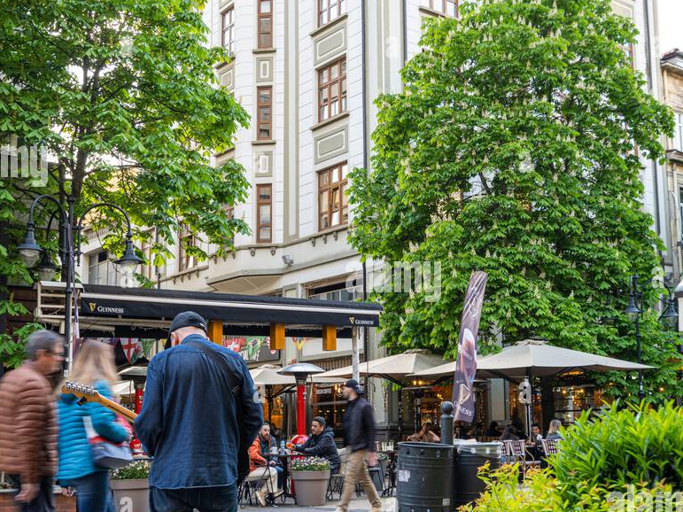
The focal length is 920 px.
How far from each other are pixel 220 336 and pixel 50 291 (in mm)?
5743

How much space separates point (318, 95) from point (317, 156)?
237cm

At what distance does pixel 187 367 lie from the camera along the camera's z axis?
534cm

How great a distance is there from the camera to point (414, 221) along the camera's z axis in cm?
2544

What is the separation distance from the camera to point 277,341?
74.5 feet

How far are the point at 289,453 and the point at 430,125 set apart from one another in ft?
35.6

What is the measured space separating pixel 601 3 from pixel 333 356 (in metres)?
14.4

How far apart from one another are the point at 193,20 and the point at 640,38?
76.1 ft

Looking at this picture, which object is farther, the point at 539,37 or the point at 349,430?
the point at 539,37

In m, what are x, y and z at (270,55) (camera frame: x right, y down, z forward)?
(-2.72, -7.75, 36.46)

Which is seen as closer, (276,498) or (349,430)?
(349,430)

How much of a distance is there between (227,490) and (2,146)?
42.8 ft

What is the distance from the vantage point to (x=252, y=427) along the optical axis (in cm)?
560

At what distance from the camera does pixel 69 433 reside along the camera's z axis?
727 centimetres

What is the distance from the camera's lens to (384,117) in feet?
86.5

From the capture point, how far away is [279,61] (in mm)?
36204

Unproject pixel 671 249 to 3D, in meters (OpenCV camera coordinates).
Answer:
(13.54, -0.29, 37.15)

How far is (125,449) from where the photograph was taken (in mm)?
7359

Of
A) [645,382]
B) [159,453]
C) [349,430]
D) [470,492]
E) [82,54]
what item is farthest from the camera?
[645,382]

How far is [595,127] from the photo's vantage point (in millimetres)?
25529

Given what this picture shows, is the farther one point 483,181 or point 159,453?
point 483,181

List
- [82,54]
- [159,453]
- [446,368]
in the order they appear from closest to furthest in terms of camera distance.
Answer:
1. [159,453]
2. [82,54]
3. [446,368]

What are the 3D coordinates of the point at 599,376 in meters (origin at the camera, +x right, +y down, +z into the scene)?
(6.90, 3.20, 24.09)
